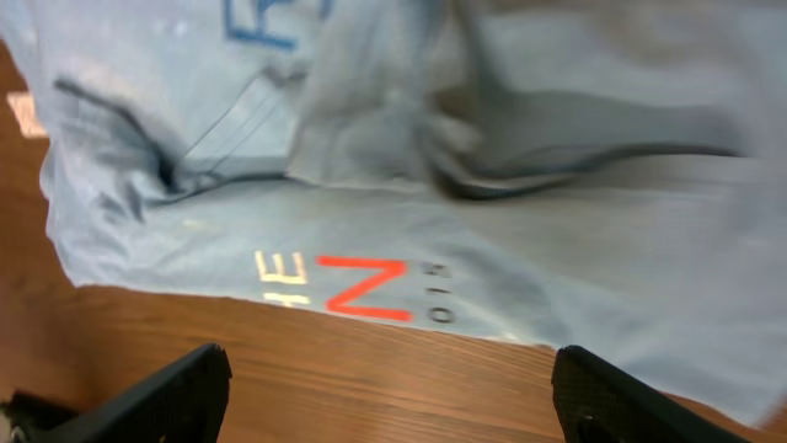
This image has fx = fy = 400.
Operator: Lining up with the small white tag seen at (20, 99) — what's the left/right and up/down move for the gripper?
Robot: left by 24 cm, then up by 4 cm
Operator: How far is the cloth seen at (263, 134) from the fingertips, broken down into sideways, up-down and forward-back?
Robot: left by 7 cm, then up by 2 cm, then forward by 15 cm
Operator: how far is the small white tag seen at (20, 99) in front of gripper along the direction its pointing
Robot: 19 cm
